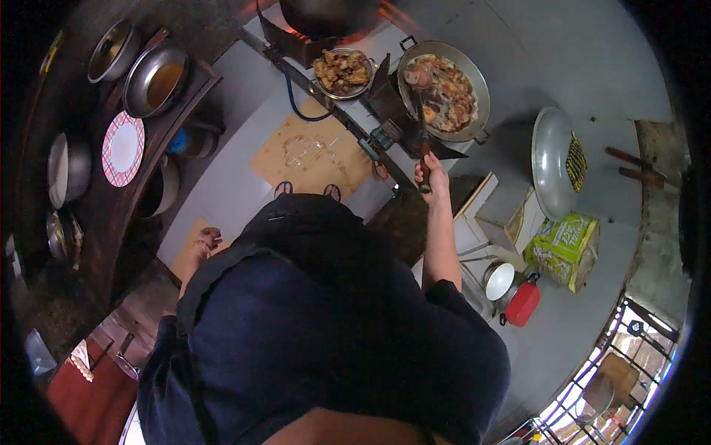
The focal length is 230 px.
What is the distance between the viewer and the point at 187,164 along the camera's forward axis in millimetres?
1011

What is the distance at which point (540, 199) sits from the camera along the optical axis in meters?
0.591

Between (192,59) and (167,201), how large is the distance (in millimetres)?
931

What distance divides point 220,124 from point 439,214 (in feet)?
4.131

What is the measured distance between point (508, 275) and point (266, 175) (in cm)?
135.7

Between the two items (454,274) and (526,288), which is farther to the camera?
(526,288)

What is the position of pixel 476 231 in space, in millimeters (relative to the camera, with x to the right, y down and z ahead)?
(477, 33, 768)

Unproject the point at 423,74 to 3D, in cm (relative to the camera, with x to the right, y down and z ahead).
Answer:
(27.4, -56.0, 69.4)

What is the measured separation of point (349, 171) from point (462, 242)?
2.544 ft

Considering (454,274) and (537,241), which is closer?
(454,274)

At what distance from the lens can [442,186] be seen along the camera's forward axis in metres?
0.446

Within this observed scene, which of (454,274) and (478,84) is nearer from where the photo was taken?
(454,274)

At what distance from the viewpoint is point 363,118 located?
101.8 centimetres

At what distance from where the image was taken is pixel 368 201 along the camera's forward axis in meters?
1.357

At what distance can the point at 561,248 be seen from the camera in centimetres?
57.7

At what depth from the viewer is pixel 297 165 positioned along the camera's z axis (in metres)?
1.261

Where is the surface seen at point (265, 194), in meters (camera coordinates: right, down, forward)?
(-0.499, -0.162, 1.258)

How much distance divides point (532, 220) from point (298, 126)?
122.5cm

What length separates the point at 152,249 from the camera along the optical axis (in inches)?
47.13

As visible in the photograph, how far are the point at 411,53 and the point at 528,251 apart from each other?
96.8cm

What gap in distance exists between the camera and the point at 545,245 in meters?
0.664
